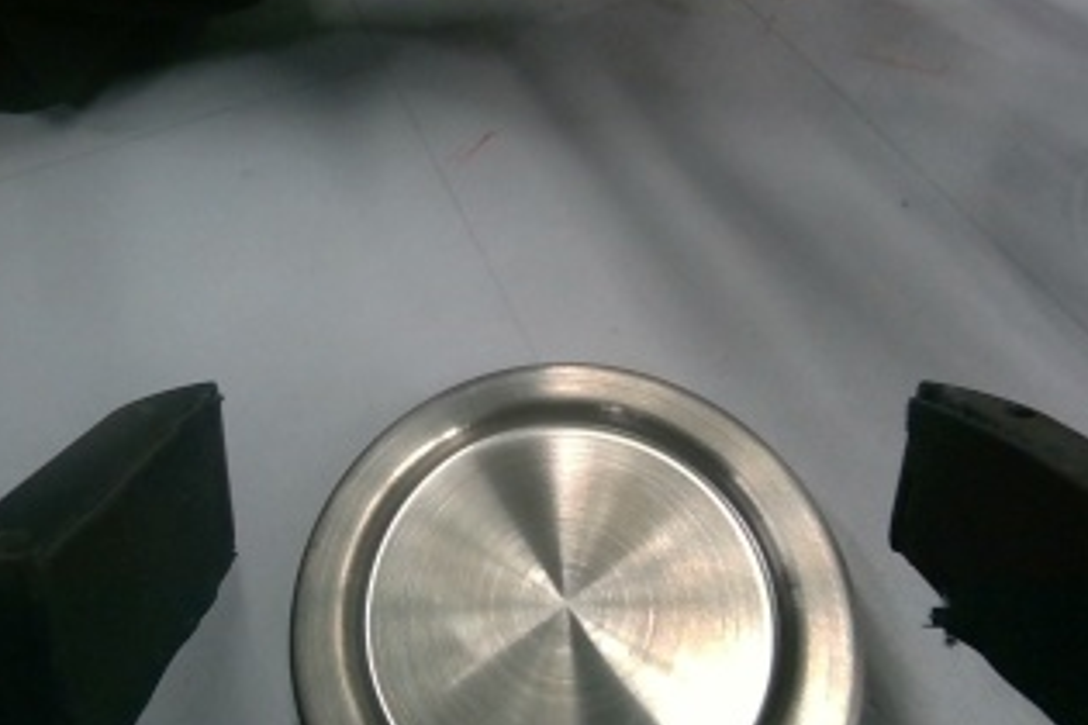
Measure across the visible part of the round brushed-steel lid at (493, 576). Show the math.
Physical span: about 7.0 cm
Opposite edges: (302, 576), (841, 576)
Apparent span = 841 - 302 = 539 px
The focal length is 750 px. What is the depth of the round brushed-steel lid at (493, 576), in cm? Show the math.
Distance from the camera = focal length * physical span / apparent span = 750 * 7.0 / 539 = 9.7 cm
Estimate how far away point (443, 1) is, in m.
0.20
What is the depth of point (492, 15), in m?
0.20
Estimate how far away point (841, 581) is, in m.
0.10
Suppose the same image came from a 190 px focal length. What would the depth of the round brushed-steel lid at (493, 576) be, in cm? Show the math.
Distance from the camera = focal length * physical span / apparent span = 190 * 7.0 / 539 = 2.5 cm
